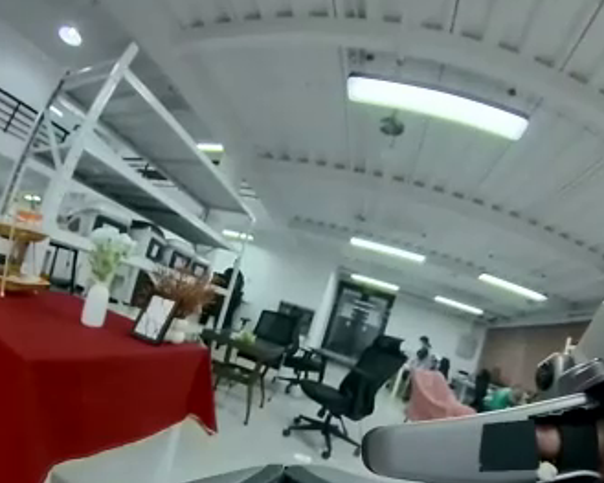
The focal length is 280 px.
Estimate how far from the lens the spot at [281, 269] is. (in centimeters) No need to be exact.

484

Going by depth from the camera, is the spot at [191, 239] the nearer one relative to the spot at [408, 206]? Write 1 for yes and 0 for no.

1

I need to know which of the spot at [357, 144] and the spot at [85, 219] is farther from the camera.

spot at [357, 144]

